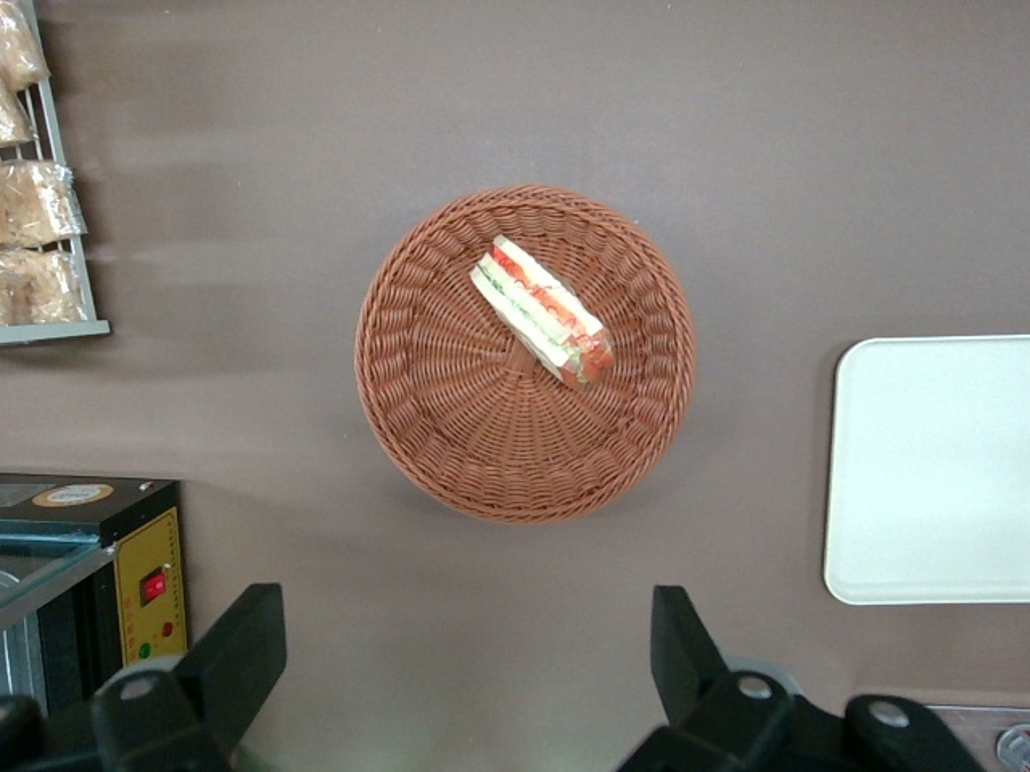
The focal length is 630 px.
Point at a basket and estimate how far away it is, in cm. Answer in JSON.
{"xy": [435, 417], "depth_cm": 59.3}
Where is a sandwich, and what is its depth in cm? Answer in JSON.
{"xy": [541, 311], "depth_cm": 47.9}
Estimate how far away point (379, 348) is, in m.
0.55
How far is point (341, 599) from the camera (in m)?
0.65
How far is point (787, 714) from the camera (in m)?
0.10
